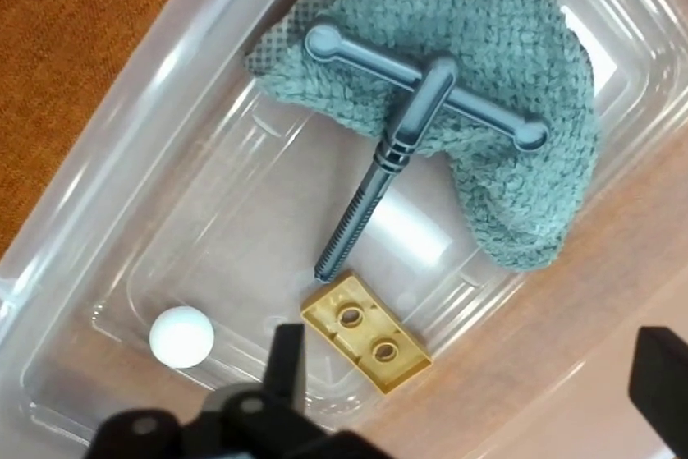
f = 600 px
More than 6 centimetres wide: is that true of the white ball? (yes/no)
no
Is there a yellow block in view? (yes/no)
yes
